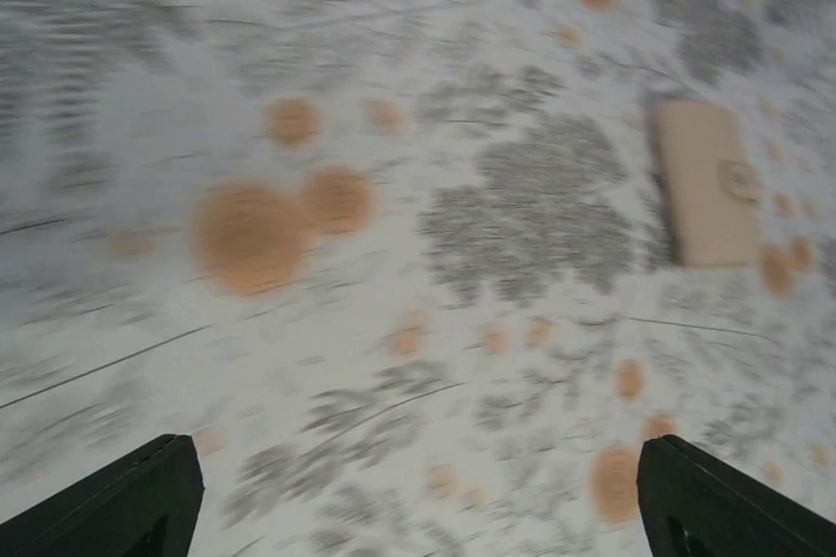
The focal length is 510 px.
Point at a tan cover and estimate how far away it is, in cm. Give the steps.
Location: (710, 178)
Edge pixels: (699, 102), (725, 266)
Size in the image = sqrt((725 - 699)**2 + (266 - 102)**2) = 166 px
Physical size ~ 10.6 cm
Depth = focal length * physical size / size in the image = 510 * 10.6 / 166 = 32.6 cm
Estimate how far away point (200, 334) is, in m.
0.19
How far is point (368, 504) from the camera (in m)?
0.20
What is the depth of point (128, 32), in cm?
19.5
